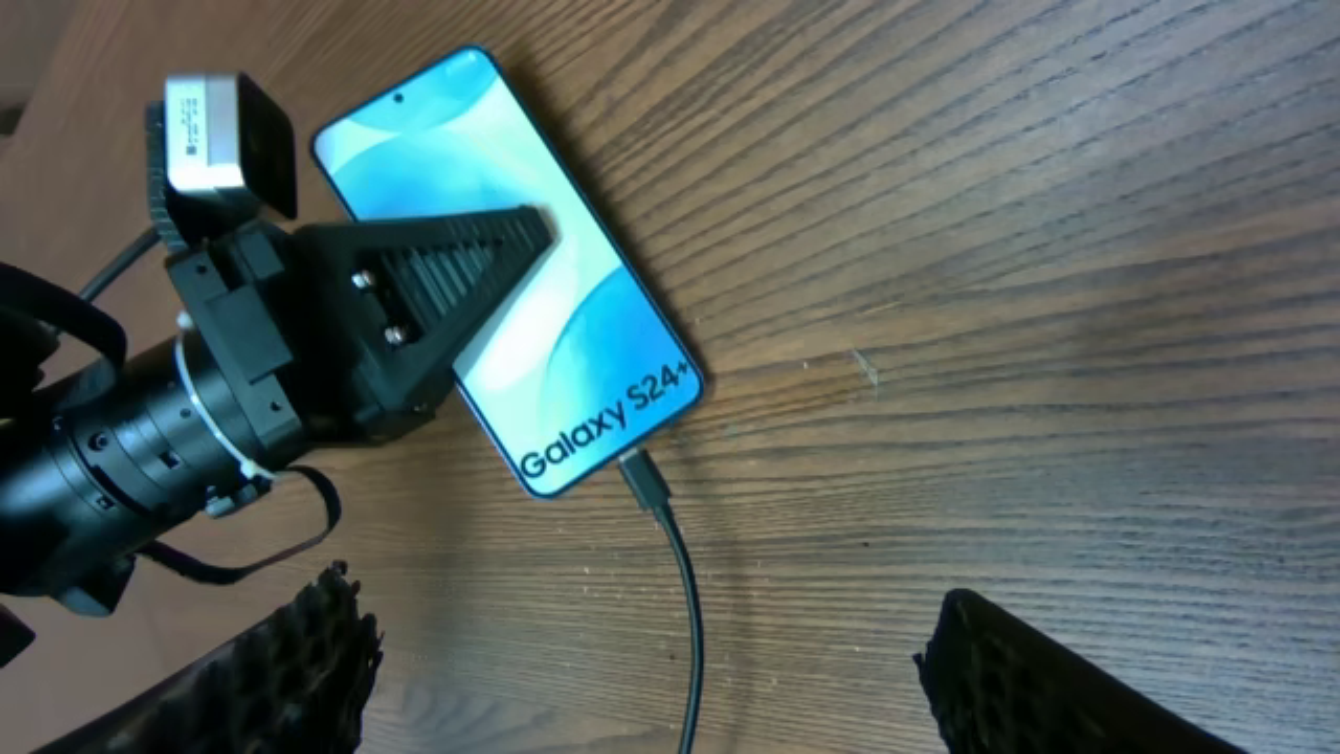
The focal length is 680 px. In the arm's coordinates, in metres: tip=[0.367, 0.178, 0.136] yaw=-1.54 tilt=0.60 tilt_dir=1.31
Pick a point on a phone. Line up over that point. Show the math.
Phone: at (578, 375)
Spot straight below the gripper: (921, 383)
Gap right in the picture ≈ -0.111 m
Gap up in the picture ≈ -0.007 m
Picture right, in the arm's axes = (cos(yaw), sin(yaw)) = (cos(-1.54), sin(-1.54)) = (0.031, -1.000)
Picture up, in the arm's axes = (-sin(yaw), cos(yaw)) = (1.000, 0.031)
Move = gap right × picture right + gap up × picture up = -0.111 × (0.031, -1.000) + (-0.007) × (1.000, 0.031) = (-0.010, 0.111) m
Target = tip + move = (0.367, 0.178) + (-0.010, 0.111) = (0.357, 0.289) m
Distance to move = √((-0.010)² + 0.111²) = 0.111 m
Lined up to begin with (within 0.02 m)? 0.111 ≥ 0.02, so no
